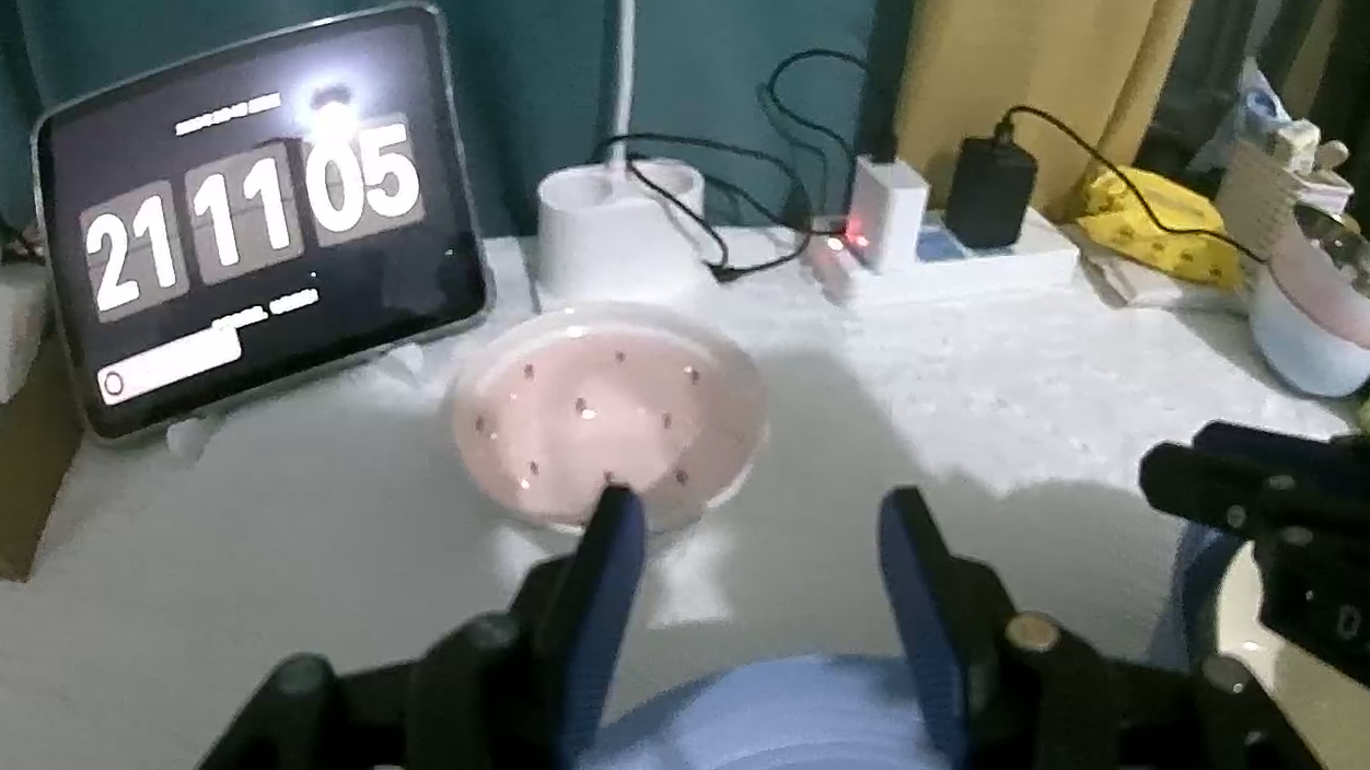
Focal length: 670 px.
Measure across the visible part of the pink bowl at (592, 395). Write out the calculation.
Actual size: about 11.7 cm
Edge pixels: (452, 412), (763, 420)
Apparent size = sqrt((763 - 452)^2 + (420 - 412)^2) = 311 px
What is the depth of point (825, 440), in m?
0.313
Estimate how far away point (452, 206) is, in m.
0.317
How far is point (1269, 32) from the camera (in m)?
0.958
